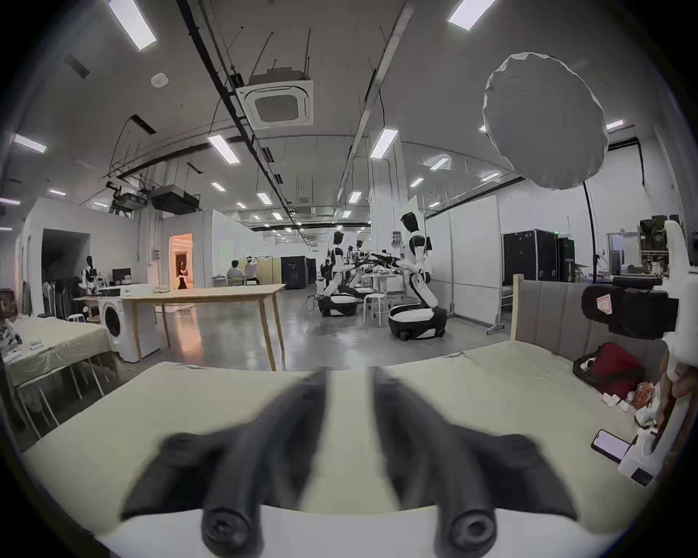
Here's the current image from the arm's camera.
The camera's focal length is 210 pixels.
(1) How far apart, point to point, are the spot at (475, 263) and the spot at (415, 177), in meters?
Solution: 6.528 m
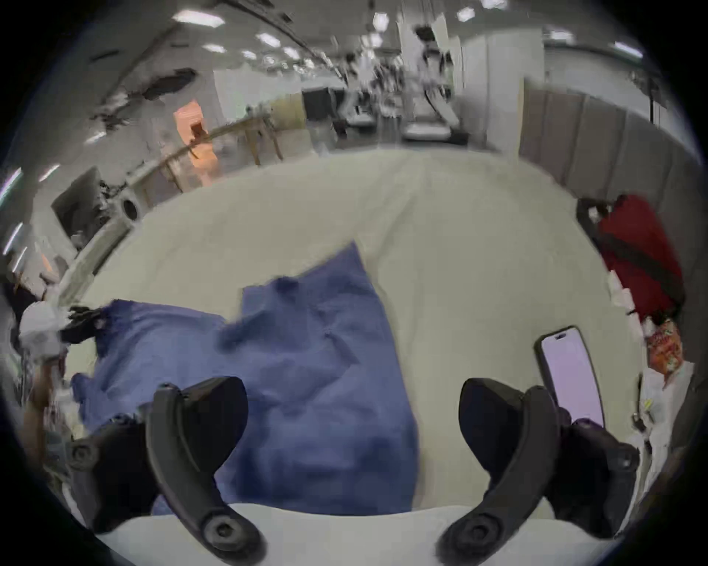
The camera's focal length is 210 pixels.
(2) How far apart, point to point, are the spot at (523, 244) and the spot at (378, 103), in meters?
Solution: 4.709 m
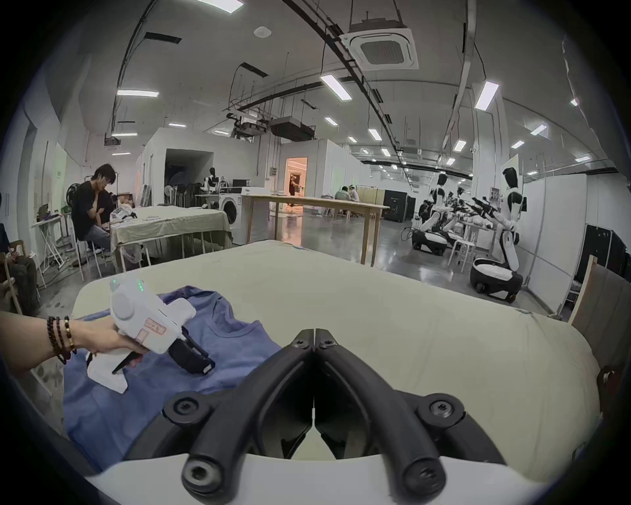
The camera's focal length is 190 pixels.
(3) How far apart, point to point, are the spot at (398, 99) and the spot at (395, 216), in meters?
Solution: 4.947 m
